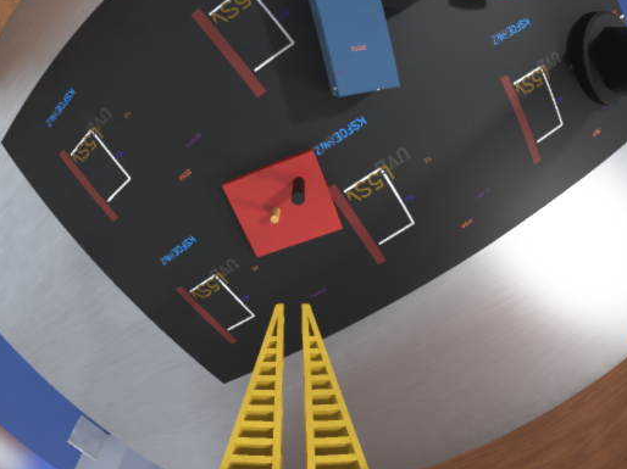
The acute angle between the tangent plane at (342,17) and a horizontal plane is 0 degrees.
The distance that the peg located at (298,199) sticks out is 4 cm.
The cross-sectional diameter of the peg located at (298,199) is 1 cm.
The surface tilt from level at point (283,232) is 0 degrees.
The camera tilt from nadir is 26 degrees.
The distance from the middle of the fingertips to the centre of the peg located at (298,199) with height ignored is 2 cm.
